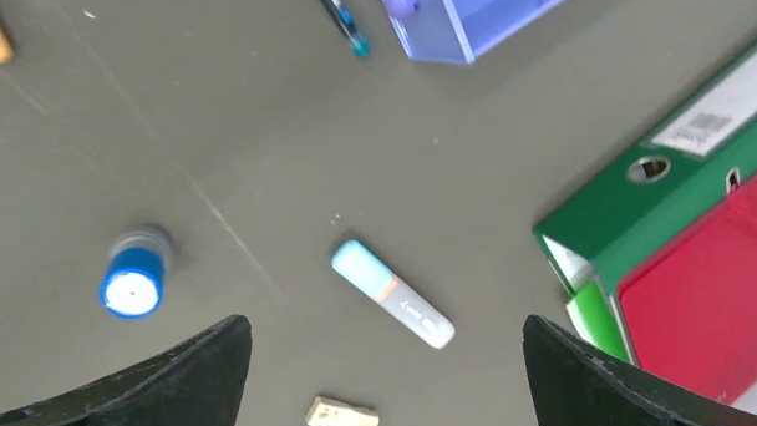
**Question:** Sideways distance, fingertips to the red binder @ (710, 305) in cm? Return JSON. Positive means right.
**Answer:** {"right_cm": 25.7}

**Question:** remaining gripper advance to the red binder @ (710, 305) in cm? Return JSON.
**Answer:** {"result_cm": 14.2}

